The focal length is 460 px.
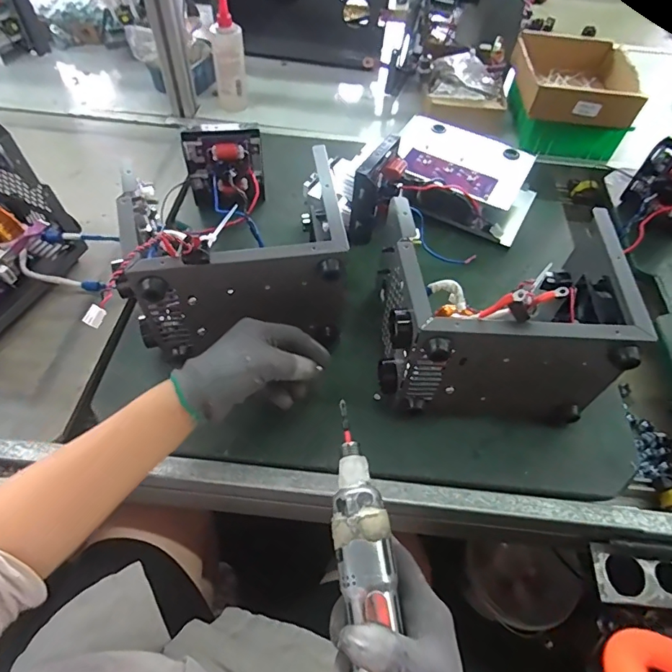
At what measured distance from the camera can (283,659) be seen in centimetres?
47.4

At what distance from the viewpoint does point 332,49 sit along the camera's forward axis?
991 mm

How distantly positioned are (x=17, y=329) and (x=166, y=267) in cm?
27.1

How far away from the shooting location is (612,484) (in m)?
0.463

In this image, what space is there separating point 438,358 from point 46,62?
1066mm

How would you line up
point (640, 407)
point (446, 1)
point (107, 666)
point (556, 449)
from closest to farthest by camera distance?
point (107, 666) → point (556, 449) → point (640, 407) → point (446, 1)

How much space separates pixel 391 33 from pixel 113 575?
1.102 meters

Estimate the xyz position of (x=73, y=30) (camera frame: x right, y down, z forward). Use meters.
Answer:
(-0.552, -0.642, 0.958)

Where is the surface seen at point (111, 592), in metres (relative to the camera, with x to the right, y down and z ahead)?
(-0.250, 0.285, 0.507)

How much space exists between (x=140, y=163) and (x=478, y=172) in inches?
20.86

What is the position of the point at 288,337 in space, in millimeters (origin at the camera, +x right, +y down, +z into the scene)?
(-45, 2, 432)

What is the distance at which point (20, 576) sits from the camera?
1.062 feet

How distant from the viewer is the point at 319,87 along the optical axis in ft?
3.286

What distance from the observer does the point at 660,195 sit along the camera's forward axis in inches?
26.17

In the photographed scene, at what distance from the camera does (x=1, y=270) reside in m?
0.529

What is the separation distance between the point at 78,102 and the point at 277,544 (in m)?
0.976

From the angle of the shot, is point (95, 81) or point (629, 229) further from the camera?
point (95, 81)

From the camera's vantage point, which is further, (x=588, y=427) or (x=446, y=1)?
(x=446, y=1)

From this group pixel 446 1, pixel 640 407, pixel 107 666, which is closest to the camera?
pixel 107 666

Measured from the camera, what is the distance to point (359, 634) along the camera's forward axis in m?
0.280

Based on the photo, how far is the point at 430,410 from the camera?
19.52 inches

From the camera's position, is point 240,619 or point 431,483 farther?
point 240,619

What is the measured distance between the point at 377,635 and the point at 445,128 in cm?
68.8
